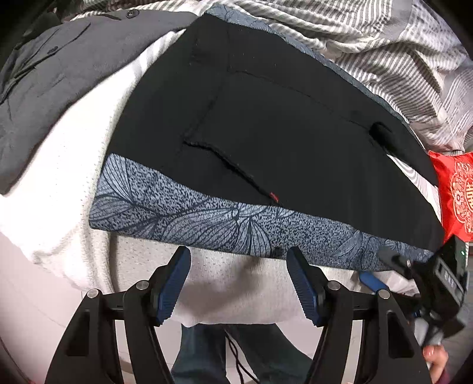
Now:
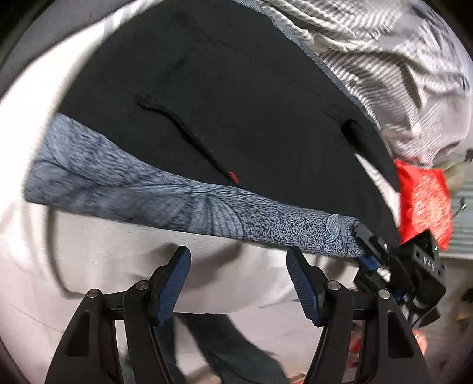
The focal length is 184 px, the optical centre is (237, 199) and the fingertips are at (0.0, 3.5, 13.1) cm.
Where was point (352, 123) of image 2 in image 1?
[378, 126]
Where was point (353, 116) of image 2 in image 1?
[378, 118]
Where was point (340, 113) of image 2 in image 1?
[365, 118]
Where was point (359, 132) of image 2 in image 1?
[387, 133]
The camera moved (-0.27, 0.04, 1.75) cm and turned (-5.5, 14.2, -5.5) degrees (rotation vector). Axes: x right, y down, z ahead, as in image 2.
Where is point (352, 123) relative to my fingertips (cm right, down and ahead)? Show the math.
Match in image 1: (378, 126)
Lens distortion: too large to triangulate
Depth by eye ≈ 21.9 cm
Right of the camera ≈ 17.2 cm
Down from the camera ≈ -11.3 cm
Offset = (right, down, depth) − fingertips = (17.2, -11.3, 21.9) − (0.0, 3.5, 13.1) = (17.2, -14.8, 8.8) cm
Between the fingers? no
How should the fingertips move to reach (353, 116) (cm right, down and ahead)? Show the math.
Match in image 1: (378, 118)
Lens distortion: too large to triangulate
Depth by eye ≈ 21.3 cm
Right of the camera ≈ 17.2 cm
Down from the camera ≈ -12.3 cm
Offset = (right, down, depth) − fingertips = (17.2, -12.3, 21.3) − (0.0, 3.5, 13.1) = (17.2, -15.8, 8.2) cm
Between the fingers? no
